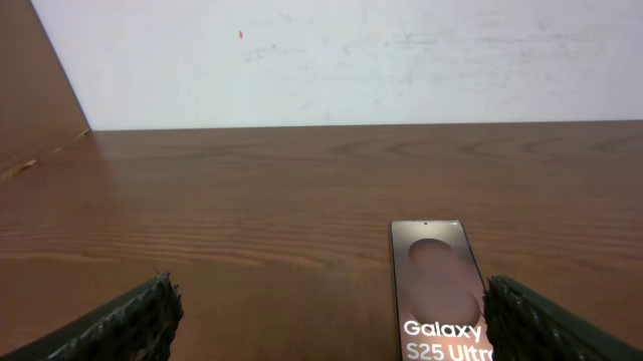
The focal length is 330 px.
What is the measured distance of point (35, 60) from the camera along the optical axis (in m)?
0.56

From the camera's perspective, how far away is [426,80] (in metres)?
0.56

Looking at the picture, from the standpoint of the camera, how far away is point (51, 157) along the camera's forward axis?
56.8cm

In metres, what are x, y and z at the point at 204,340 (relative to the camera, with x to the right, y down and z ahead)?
(-0.096, 0.128, 0.259)

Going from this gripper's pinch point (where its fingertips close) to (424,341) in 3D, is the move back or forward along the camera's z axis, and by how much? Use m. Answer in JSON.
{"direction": "forward", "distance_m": 0.145}

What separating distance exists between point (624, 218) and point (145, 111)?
752 millimetres

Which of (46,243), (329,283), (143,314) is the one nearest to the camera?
(143,314)

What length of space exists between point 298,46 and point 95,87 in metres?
0.40

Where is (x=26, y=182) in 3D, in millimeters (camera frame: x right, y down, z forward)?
(-460, 2, 499)

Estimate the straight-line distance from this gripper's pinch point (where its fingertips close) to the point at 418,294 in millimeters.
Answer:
219

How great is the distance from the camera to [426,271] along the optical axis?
0.30 meters

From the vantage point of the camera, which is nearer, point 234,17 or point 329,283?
point 329,283

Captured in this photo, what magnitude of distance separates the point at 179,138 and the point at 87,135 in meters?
0.21

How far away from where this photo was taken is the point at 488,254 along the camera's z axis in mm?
320

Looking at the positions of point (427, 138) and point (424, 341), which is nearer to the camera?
point (424, 341)

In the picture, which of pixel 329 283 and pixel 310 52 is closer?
pixel 329 283

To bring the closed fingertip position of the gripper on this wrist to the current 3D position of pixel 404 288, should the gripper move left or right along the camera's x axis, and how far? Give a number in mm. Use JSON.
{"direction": "right", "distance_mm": 72}

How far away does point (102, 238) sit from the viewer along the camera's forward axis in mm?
374

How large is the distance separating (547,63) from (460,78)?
13.7 cm

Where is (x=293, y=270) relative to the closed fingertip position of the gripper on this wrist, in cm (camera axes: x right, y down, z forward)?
(-2.9, 5.3, 22.3)

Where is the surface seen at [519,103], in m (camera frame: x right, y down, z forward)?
(0.343, -0.136, 0.568)

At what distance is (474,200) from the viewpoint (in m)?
0.40

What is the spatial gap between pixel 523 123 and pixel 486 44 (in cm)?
16.1

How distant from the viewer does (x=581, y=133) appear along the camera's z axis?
0.53m

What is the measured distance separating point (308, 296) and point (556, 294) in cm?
21.3

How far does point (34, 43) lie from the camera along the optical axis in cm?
55.5

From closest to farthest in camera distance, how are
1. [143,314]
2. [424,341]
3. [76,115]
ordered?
[143,314] < [424,341] < [76,115]
